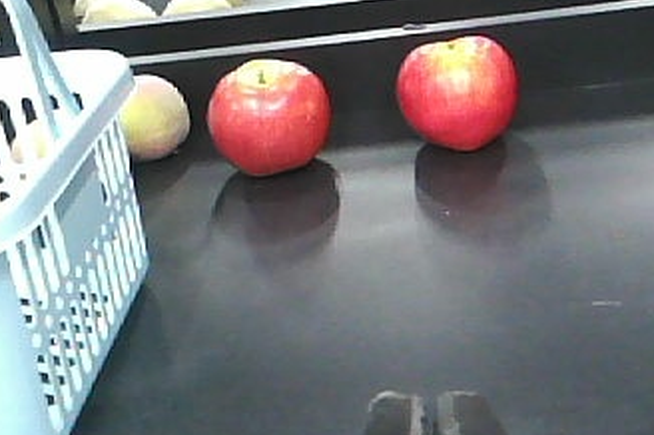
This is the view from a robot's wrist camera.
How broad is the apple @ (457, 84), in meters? 0.097 m
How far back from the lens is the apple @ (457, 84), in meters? 0.777 m
